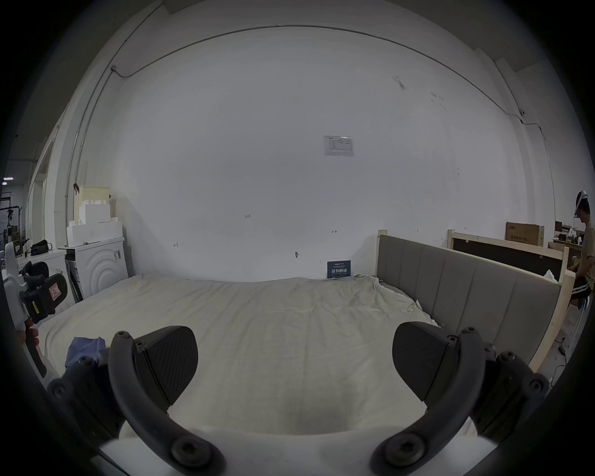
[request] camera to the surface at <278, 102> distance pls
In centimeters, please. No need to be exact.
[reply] 110 cm, roughly.
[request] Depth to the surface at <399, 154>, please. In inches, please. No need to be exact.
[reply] Roughly 46 in from the viewpoint.
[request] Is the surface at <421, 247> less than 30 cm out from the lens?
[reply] No.
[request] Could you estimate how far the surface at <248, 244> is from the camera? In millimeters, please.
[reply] I'd say 1227 mm.
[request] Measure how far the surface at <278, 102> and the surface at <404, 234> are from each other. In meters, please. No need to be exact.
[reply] About 1.45 m, straight-line.
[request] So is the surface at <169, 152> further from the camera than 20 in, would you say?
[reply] Yes.
